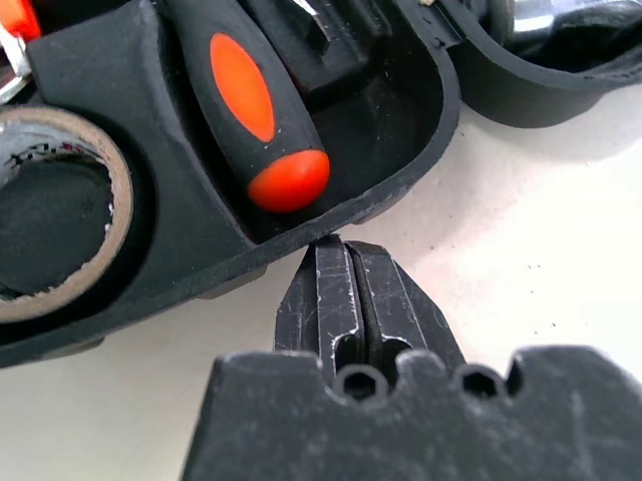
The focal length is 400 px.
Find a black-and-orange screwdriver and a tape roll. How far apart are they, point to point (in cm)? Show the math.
Black-and-orange screwdriver: pixel (259, 120), depth ≈ 10.1 cm
Tape roll: pixel (38, 134), depth ≈ 9.9 cm
Offset in the image plane ≈ 5.5 cm
Depth offset = 10.1 - 9.9 = 0.2 cm
Straight-line distance = √(offset in the image plane² + depth offset²) = √(5.5² + 0.2²) = 5.5 cm
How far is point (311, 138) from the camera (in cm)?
10.1
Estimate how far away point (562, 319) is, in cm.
11.6
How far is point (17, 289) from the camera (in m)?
0.101
